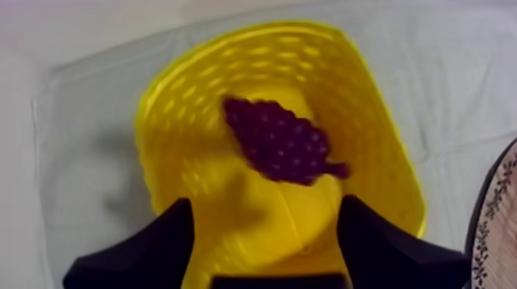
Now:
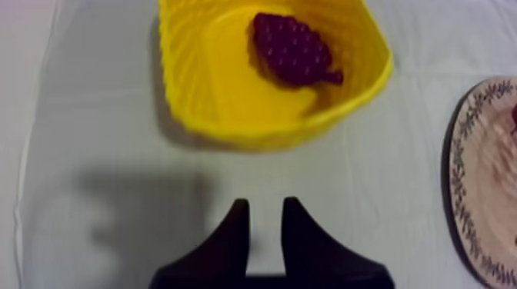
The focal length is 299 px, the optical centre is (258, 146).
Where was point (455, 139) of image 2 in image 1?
[481, 223]
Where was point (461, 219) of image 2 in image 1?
out of view
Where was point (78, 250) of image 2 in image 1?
out of view
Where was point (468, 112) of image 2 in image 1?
[497, 187]
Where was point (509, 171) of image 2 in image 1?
out of view
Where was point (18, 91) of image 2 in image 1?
[21, 213]
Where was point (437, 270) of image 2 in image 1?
out of view
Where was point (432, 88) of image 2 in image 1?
[461, 165]
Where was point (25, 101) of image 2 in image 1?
[31, 219]
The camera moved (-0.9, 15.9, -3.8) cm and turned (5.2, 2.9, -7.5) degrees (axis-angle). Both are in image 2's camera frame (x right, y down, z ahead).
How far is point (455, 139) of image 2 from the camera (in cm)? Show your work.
Same point in image 1: (481, 223)
Lens distortion: too large to triangulate
Estimated depth: about 31.1 cm
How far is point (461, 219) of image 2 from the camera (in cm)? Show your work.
Same point in image 1: out of view, so can't triangulate
Estimated depth: about 28.4 cm
